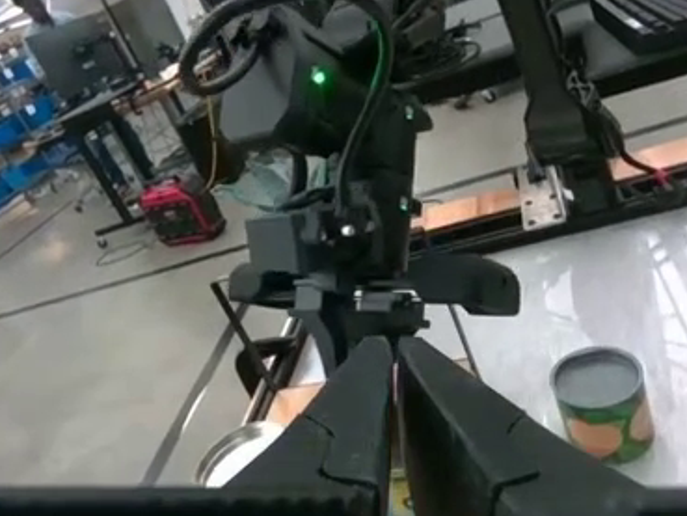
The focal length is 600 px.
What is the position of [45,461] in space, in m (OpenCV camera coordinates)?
(-1.230, 0.838, 2.463)

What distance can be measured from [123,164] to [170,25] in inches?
60.41

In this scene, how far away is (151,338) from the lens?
3047 millimetres

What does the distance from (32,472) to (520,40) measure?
8.401 ft

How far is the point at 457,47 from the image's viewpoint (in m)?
1.07

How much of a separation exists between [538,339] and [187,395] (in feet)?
6.95

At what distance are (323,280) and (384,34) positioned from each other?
0.458ft

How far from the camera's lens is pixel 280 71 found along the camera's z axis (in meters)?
0.31

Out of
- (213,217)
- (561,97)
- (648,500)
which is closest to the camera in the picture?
(648,500)

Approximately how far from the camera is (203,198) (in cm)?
392.2

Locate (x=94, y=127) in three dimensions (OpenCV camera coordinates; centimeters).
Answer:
(-170.2, -88.9, 408.3)

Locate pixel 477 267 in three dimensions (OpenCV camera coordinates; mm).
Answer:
(74, 5, 333)

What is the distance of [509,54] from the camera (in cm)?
101.1

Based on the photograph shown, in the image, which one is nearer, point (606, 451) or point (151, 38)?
point (606, 451)

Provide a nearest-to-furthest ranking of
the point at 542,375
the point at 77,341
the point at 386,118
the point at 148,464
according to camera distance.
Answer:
the point at 386,118 < the point at 542,375 < the point at 148,464 < the point at 77,341

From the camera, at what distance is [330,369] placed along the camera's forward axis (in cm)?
36.9

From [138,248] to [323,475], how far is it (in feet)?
14.95

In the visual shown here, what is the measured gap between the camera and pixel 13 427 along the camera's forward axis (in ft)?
9.20

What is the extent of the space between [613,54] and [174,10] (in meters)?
5.12

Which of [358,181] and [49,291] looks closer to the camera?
[358,181]

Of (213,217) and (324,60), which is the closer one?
(324,60)

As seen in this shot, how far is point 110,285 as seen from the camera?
3.91m

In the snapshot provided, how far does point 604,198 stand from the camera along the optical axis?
2.276ft
